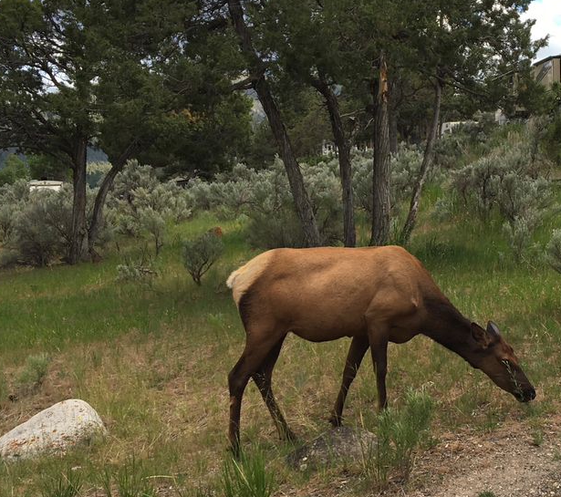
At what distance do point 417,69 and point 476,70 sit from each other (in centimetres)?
148

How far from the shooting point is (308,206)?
41.2ft

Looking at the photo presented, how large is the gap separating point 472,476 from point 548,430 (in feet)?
3.51

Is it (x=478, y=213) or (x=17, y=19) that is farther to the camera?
(x=17, y=19)

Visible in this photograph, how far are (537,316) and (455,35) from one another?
225 inches

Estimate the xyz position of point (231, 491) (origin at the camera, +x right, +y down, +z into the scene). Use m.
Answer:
(-0.30, 1.47, 3.73)

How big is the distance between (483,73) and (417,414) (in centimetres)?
977

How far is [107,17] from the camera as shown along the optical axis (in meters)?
11.3

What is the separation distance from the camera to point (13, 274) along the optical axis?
1878 cm

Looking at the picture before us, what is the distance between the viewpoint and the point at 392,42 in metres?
10.3

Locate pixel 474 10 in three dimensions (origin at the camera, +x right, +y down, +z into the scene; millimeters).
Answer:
(3720, -4558, 11660)

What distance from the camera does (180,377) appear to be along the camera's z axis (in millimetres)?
7807

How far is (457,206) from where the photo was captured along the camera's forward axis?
14617 mm

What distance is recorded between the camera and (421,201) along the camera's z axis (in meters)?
17.5

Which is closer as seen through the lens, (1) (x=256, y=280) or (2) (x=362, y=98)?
(1) (x=256, y=280)

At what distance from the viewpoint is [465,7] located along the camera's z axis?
11.1 meters

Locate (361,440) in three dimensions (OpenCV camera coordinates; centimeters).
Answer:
(55, 130, 416)

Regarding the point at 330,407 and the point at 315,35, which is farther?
the point at 315,35

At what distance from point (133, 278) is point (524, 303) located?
8.51 meters

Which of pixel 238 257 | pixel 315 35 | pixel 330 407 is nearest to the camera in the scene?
pixel 330 407

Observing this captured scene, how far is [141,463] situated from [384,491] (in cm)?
181

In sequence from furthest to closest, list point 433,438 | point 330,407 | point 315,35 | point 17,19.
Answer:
point 17,19 → point 315,35 → point 330,407 → point 433,438

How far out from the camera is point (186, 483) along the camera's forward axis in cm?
432
